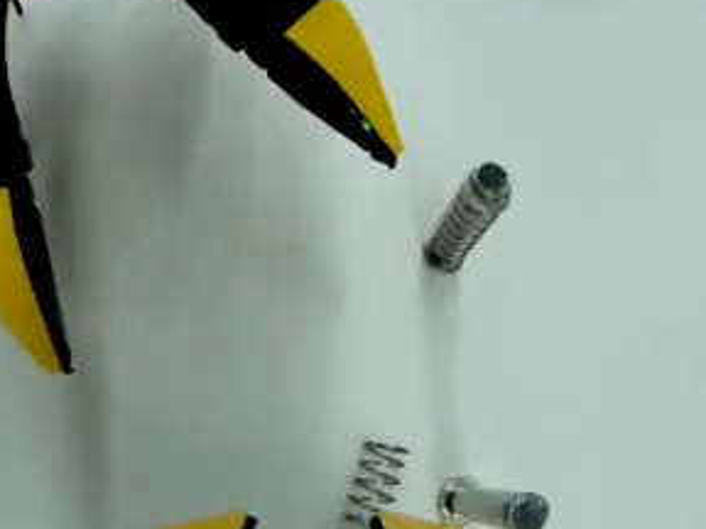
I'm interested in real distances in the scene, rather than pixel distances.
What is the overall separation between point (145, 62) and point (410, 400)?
194 mm

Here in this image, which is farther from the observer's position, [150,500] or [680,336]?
[680,336]

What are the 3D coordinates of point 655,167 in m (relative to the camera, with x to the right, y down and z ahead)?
(0.158, -0.050, 0.233)

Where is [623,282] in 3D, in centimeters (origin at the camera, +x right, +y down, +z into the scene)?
(11.9, 0.7, 20.4)

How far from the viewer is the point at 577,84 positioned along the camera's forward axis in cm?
24.7

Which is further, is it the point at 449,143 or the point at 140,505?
the point at 449,143

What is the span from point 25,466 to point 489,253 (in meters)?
0.195

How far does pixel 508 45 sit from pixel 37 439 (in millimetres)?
285

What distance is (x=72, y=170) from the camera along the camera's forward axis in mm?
196

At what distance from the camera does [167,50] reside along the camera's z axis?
0.740ft

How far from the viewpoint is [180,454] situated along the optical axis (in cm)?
15.9

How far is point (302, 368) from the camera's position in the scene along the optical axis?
6.93 inches

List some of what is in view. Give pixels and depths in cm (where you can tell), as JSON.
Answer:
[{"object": "bare pin", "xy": [496, 510], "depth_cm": 12.1}, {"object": "loose spring", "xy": [364, 515]}]

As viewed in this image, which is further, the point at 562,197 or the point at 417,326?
the point at 562,197

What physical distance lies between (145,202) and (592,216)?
0.627 ft

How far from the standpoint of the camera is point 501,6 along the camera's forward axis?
0.871 ft

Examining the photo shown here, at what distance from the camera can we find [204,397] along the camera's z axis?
16.8cm

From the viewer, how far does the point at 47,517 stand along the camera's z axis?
0.469 ft
